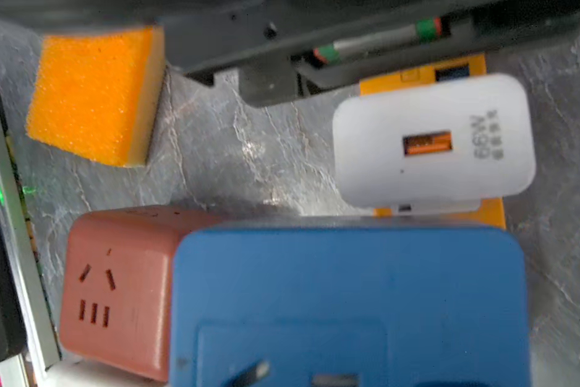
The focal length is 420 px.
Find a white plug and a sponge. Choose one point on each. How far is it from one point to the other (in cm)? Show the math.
White plug: pixel (435, 145), depth: about 10.4 cm
Sponge: pixel (94, 86), depth: about 21.7 cm
Difference in the image plane: about 15.5 cm
Depth difference = 21.7 - 10.4 = 11.3 cm
Straight-line distance = sqrt(difference in the image plane^2 + depth difference^2) = sqrt(15.5^2 + 11.3^2) = 19.2 cm
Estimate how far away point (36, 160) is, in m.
0.256
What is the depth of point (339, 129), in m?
0.115
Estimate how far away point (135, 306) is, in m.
0.162
